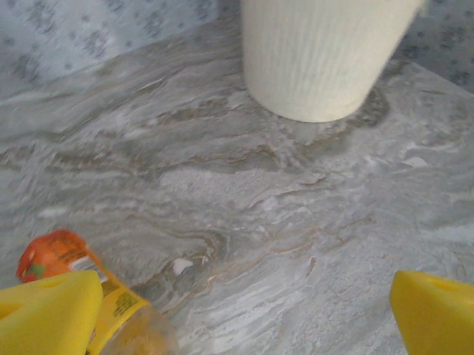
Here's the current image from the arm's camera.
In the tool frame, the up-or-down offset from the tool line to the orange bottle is 6 in down.
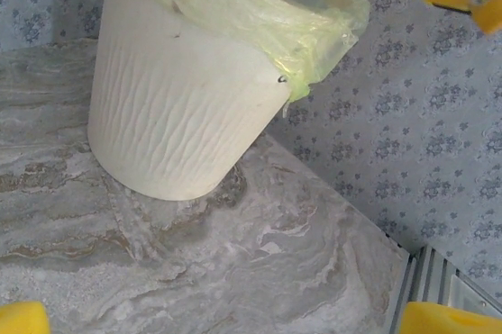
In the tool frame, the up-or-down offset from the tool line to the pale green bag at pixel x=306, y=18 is 3 in up.
